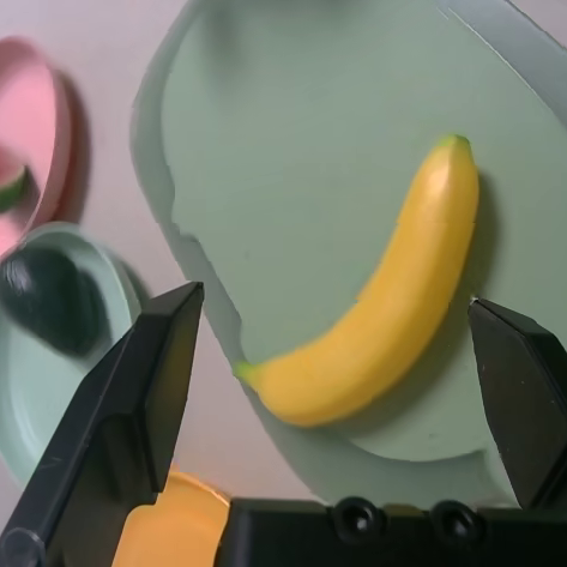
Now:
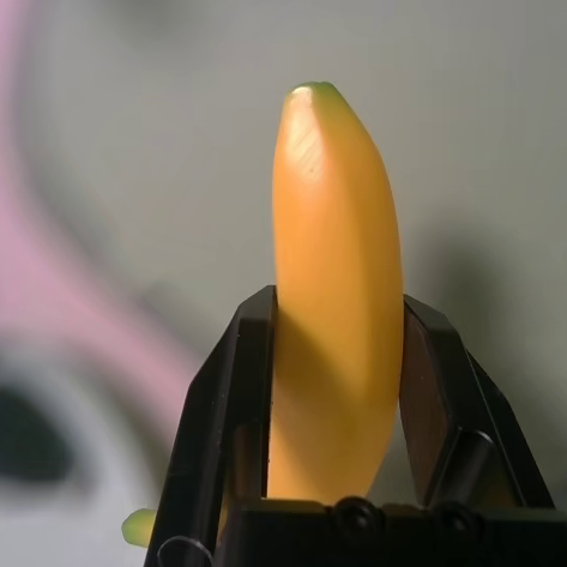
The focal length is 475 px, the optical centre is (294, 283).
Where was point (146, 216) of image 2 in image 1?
[197, 187]
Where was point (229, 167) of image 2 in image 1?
[259, 169]
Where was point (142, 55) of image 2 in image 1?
[229, 74]
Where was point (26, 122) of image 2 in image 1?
[142, 98]
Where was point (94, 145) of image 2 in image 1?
[179, 127]
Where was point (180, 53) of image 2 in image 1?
[253, 80]
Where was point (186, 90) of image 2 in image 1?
[249, 107]
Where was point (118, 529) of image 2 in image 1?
hidden
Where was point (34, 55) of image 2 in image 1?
[162, 52]
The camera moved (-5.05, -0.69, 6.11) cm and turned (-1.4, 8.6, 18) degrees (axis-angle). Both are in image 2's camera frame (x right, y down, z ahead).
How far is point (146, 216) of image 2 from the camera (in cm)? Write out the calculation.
In image 1: (197, 187)
Lens distortion: small
With the camera's turn undone = (197, 187) rotated by (1.4, -8.6, -18) degrees = (92, 218)
Shift in x = 92 - 146 = -54 px
Pixels from centre = 92 - 294 = -202 px
Depth = (focal length × move right - pixels from centre × move ahead) / shift = (475 × (-5.05) - (-202) × 6.11) / (-54) = (-2398.75 - (-1234.22)) / (-54) = -1164.53 / (-54) = 21.6 cm
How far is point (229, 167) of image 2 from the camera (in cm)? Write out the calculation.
In image 1: (259, 169)
Lens distortion: small
With the camera's turn undone = (259, 169) rotated by (1.4, -8.6, -18) degrees = (150, 182)
Shift in x = 150 - 229 = -79 px
Pixels from centre = 150 - 294 = -144 px
Depth = (focal length × move right - pixels from centre × move ahead) / shift = (475 × (-5.05) - (-144) × 6.11) / (-79) = (-2398.75 - (-879.84)) / (-79) = -1518.91 / (-79) = 19.2 cm
